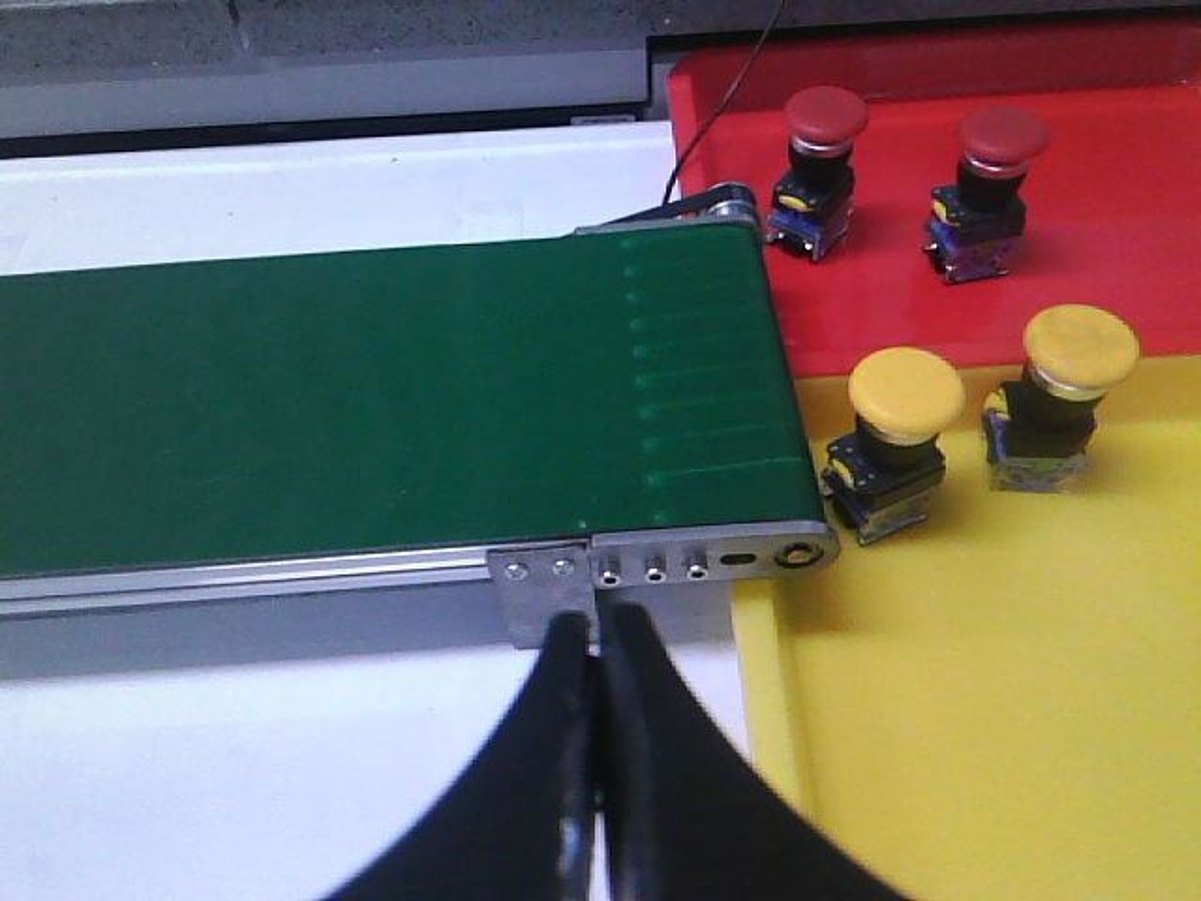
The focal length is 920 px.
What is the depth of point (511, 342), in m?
0.35
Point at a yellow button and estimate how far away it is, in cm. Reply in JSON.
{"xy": [907, 389], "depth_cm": 31.5}
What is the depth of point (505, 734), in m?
0.08
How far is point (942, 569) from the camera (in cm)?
35.7
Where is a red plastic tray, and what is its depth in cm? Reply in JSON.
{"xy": [1111, 196], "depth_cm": 48.4}
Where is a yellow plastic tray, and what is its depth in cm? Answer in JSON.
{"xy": [972, 695], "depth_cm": 32.6}
